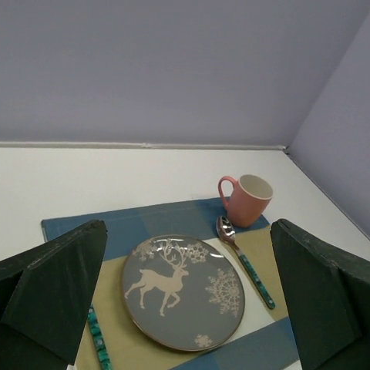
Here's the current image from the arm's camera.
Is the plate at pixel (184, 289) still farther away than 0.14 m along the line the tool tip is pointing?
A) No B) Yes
A) No
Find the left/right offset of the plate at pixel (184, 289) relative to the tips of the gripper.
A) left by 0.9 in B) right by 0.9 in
A) left by 0.9 in
